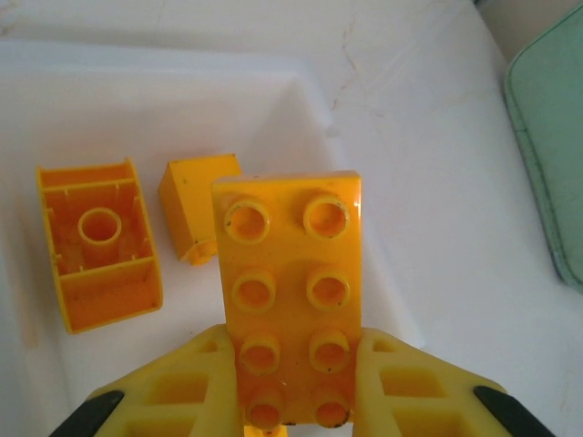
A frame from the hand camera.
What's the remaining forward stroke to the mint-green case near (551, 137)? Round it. approx. 26 cm
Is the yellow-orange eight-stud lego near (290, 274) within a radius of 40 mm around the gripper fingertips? yes
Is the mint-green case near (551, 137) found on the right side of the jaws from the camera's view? yes
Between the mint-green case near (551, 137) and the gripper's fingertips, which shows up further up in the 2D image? the mint-green case near (551, 137)
